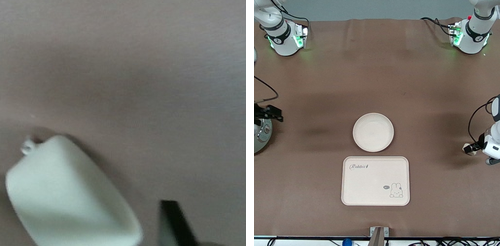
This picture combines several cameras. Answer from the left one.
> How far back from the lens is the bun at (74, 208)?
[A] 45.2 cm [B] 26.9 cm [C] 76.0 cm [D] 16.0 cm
D
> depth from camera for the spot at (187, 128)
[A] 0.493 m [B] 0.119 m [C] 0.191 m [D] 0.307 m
C
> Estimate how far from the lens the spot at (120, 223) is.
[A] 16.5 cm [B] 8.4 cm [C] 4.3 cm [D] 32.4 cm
A
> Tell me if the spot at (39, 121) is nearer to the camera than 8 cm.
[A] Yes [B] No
B
